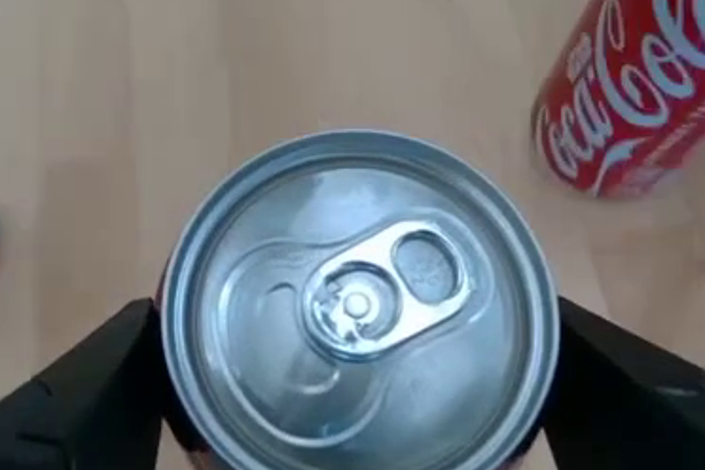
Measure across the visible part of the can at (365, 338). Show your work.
True span ~ 5.5 cm
Edges: (165, 352), (558, 326)
Span in the image = sqrt((558 - 165)**2 + (352 - 326)**2) = 394 px
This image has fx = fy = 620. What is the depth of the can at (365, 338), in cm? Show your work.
Depth = focal length * true span / span in the image = 620 * 5.5 / 394 = 8.7 cm
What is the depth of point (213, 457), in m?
0.082
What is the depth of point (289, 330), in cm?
8.7
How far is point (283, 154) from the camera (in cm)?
9.5
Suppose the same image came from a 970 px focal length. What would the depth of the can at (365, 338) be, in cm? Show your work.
Depth = focal length * true span / span in the image = 970 * 5.5 / 394 = 13.5 cm
